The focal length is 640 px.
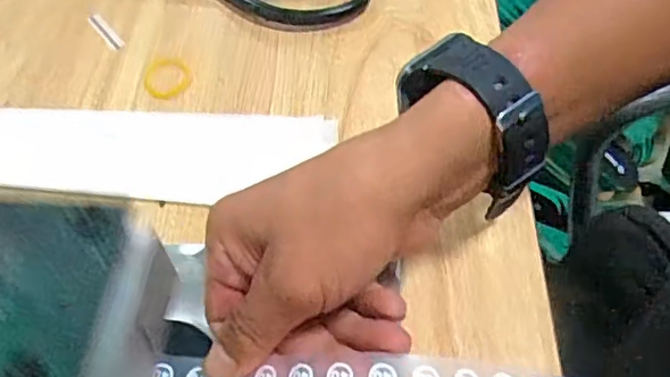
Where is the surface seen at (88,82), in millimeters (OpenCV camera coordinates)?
(-149, -64, 384)

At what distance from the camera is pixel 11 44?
416 mm

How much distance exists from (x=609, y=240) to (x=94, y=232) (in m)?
0.417

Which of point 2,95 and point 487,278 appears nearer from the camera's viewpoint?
point 487,278

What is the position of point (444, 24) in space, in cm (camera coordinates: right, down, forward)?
(6.8, -10.2, 39.8)

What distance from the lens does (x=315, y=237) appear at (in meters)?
0.223

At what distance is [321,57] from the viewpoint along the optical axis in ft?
1.266

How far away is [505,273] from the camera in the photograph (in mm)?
291

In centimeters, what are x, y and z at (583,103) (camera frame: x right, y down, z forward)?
(9.9, -3.4, 25.5)

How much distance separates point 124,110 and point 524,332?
24.5cm

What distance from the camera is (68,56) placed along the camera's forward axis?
15.88 inches

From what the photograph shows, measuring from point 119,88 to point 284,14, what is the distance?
11.2 centimetres

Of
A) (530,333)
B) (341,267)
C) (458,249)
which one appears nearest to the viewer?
(341,267)

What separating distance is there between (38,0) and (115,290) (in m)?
0.305

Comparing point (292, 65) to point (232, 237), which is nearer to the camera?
point (232, 237)

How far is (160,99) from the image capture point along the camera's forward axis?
37.3 cm

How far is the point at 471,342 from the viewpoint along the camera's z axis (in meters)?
0.273

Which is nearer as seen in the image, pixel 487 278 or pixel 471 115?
pixel 471 115

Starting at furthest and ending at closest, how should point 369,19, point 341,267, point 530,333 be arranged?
1. point 369,19
2. point 530,333
3. point 341,267

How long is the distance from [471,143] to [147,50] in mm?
250

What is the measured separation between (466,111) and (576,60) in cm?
5.2

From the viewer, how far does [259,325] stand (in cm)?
23.9

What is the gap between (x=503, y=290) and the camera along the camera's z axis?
0.936 feet
